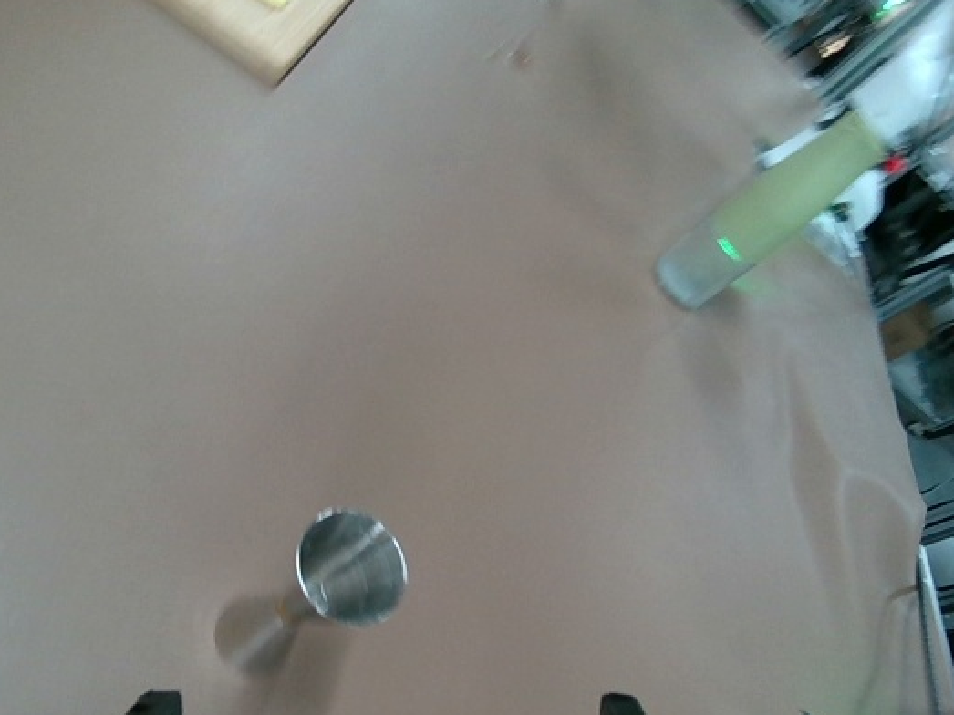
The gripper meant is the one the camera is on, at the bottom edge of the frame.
Along the approach direction, how far must the gripper still advance to reach the jigger seen at (349, 560)? Give it in centimeters. Tell me briefly. 13.4 cm along the approach axis.
right of the claw: the jigger seen at (349, 560)? (yes/no) no
